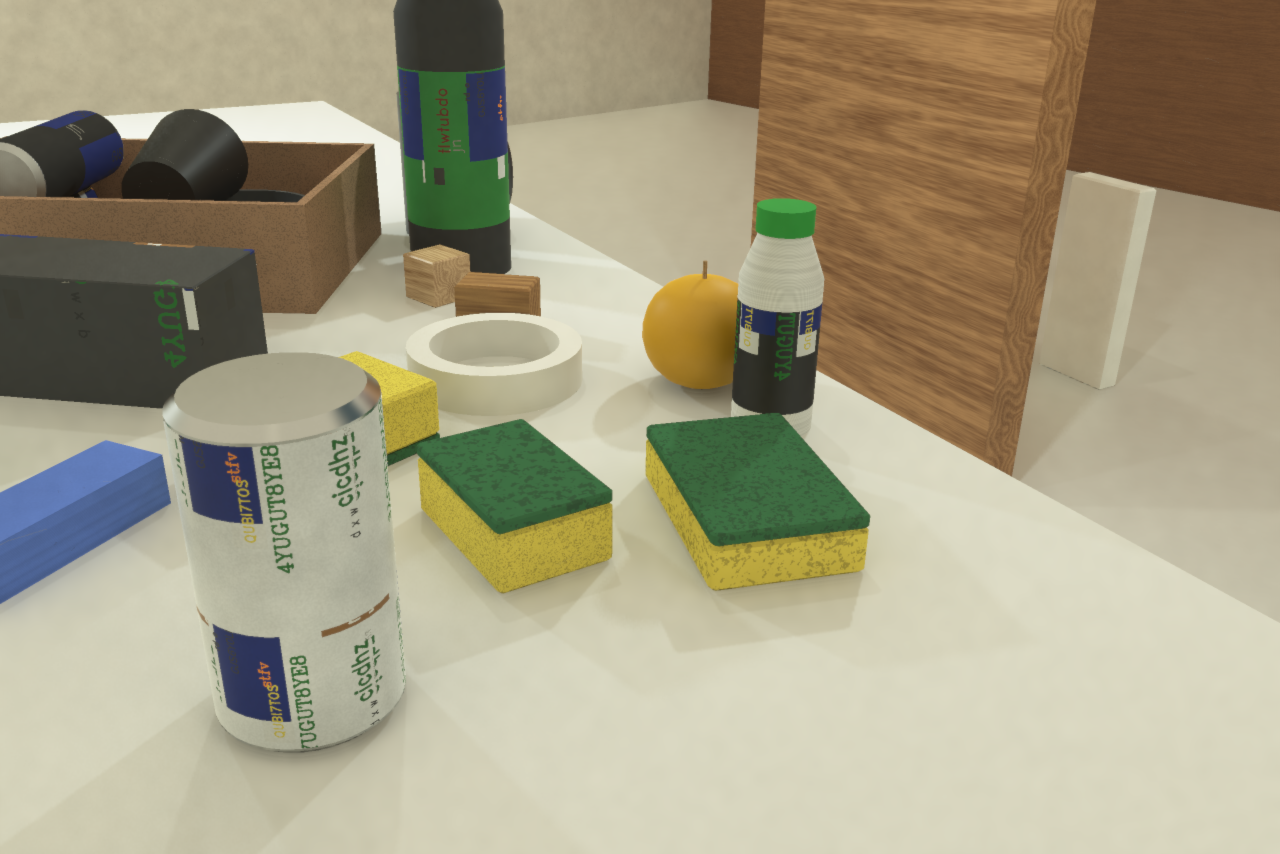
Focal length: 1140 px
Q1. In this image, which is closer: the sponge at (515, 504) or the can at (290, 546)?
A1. the can

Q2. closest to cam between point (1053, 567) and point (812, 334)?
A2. point (1053, 567)

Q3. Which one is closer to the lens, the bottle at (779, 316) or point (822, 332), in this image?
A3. the bottle at (779, 316)

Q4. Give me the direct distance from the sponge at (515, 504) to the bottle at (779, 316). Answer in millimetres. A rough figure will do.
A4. approx. 186mm

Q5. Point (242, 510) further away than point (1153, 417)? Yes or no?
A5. no

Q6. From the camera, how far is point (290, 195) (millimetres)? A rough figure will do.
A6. approx. 906mm

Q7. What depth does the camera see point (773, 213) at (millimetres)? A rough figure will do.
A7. approx. 565mm

